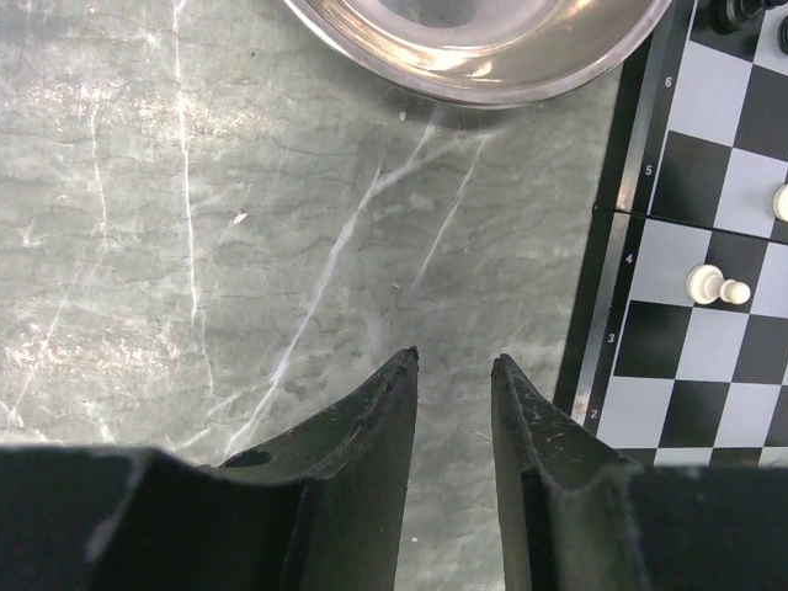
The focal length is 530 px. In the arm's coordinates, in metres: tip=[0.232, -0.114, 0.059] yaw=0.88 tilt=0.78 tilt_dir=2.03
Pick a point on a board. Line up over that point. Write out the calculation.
Board: at (743, 346)
Where the gripper would land: (408, 321)
Gap right in the image: about 0.145 m
Gap up in the image: about -0.019 m
Image right, in the arm's axes = (cos(yaw), sin(yaw)) = (cos(0.88), sin(0.88)) = (0.637, 0.771)
Image up, in the arm's axes = (-sin(yaw), cos(yaw)) = (-0.771, 0.637)
Move = gap right * image right + gap up * image up = 0.145 * (0.637, 0.771) + (-0.019) * (-0.771, 0.637) = (0.107, 0.100) m
New position = tip + move = (0.232, -0.114) + (0.107, 0.100) = (0.339, -0.014) m
Distance to move = sqrt(0.107^2 + 0.100^2) = 0.146 m
Lined up before the move (within 0.02 m)? 0.146 >= 0.02, so no
